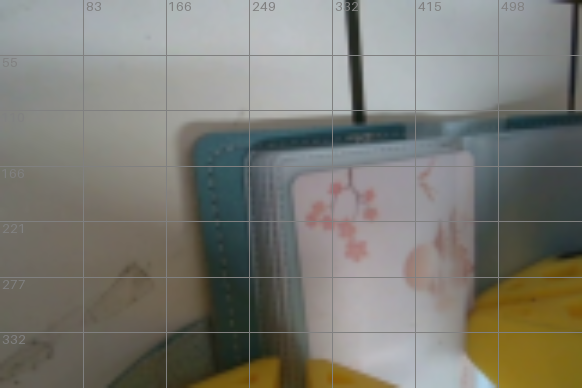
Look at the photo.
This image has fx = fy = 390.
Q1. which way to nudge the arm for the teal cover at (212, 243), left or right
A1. Left.

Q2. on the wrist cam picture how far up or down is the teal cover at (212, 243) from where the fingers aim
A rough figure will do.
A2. Up: 3cm.

